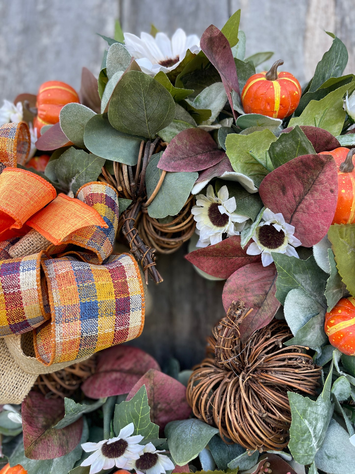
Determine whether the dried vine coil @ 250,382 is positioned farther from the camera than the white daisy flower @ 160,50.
No.
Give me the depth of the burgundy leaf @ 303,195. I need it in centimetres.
Approx. 39.3 cm.
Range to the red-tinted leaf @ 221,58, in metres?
Approx. 0.413 m.
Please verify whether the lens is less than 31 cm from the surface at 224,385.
No.
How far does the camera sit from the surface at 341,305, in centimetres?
Approx. 40.0 cm.
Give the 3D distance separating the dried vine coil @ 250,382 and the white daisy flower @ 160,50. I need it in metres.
Approx. 0.316 m.
